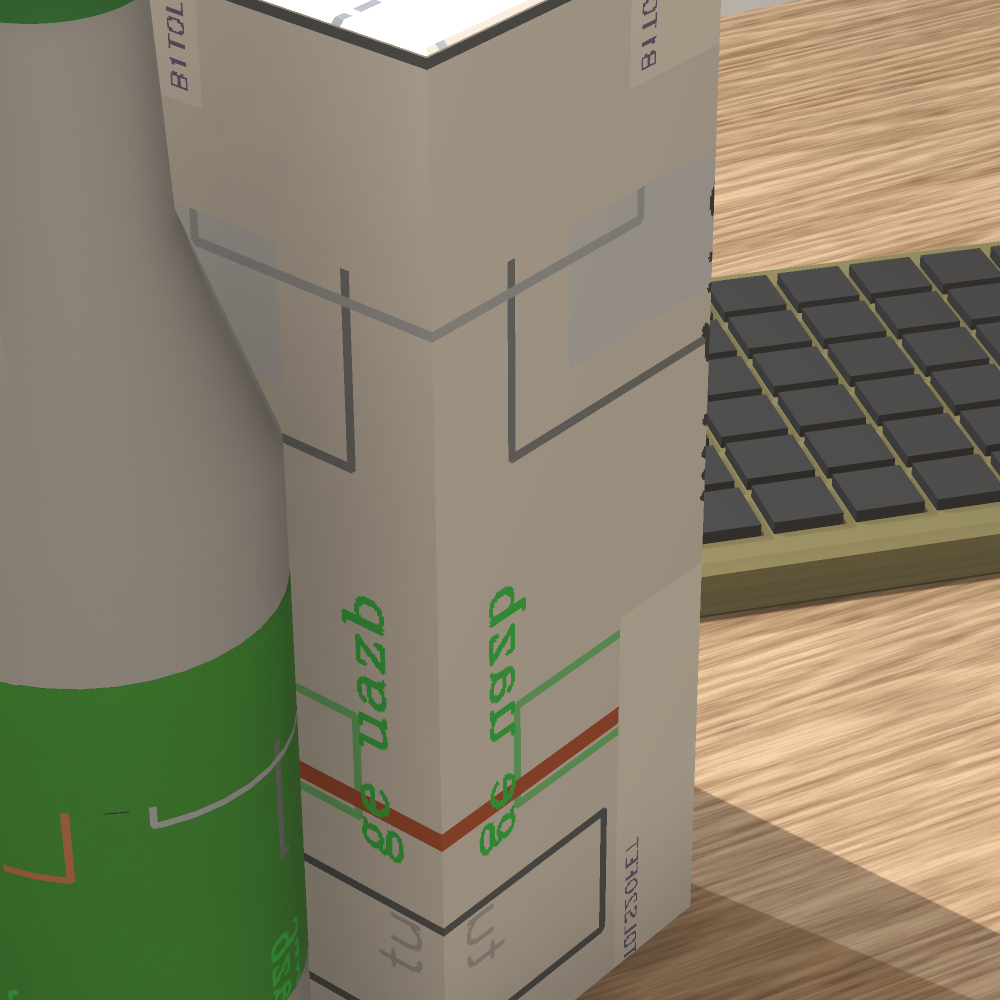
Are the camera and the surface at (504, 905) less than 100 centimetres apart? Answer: Yes
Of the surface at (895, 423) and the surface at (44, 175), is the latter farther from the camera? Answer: No
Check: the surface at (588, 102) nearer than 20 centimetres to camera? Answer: No
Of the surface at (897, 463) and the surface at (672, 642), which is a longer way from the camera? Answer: The surface at (897, 463) is more distant.
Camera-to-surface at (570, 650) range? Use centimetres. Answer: About 52.9 centimetres.
